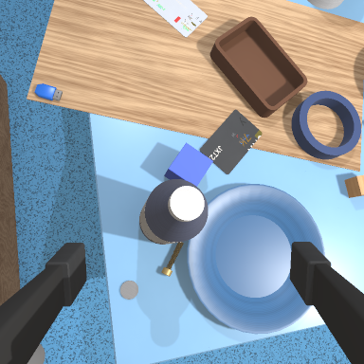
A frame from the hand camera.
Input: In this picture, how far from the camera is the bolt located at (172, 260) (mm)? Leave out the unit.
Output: 435
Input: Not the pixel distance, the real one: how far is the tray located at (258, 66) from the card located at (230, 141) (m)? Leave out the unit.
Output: 0.129
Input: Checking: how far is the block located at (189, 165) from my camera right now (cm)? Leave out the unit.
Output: 42.9
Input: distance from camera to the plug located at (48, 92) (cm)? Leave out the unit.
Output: 45.0
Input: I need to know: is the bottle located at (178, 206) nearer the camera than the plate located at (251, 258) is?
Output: yes
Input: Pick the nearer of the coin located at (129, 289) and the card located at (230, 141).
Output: coin
